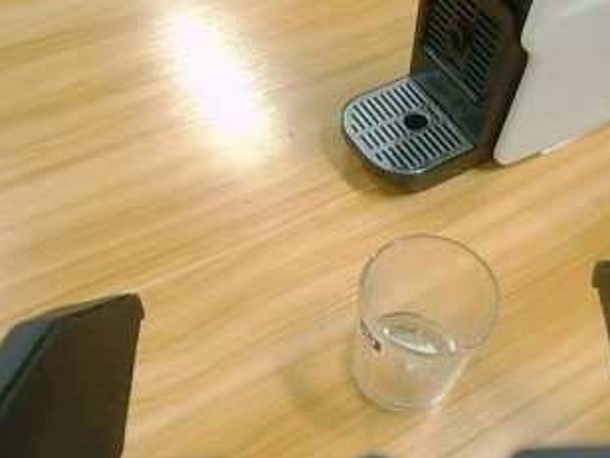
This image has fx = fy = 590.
[request] The surface at (90, 343) further away than the surface at (300, 205)? True or false?
[reply] False.
[request] What distance separates the tumbler seen at (426, 324) from the surface at (181, 256), in metres? Leave out the unit.
[reply] 0.16
[request] Tell me the depth offset from the tumbler seen at (426, 324) to the surface at (557, 145). (in metres) Leave out the unit.
[reply] 0.10
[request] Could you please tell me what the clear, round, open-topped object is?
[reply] It is a drinking glass.
[request] Identify whichever of the surface at (284, 189) and the surface at (456, 371) lies farther from the camera.
[reply] surface at (284, 189)
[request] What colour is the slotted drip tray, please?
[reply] Grey with black edges
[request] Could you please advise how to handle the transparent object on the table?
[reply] Grip gently and keep it upright
